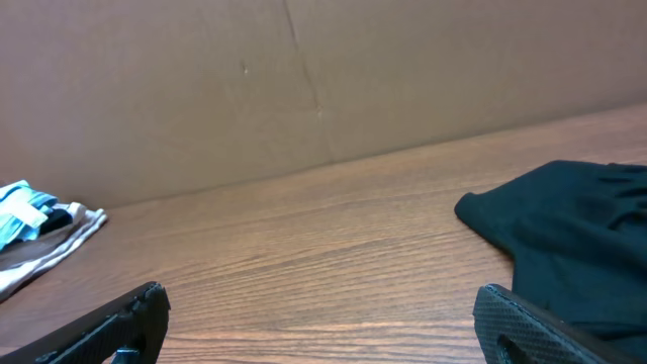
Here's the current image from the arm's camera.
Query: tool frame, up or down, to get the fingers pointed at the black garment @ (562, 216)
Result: Down
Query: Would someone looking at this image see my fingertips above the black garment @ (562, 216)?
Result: No
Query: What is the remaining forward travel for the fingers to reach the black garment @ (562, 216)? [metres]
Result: Roughly 0.199 m
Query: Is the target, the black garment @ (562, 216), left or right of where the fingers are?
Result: Right
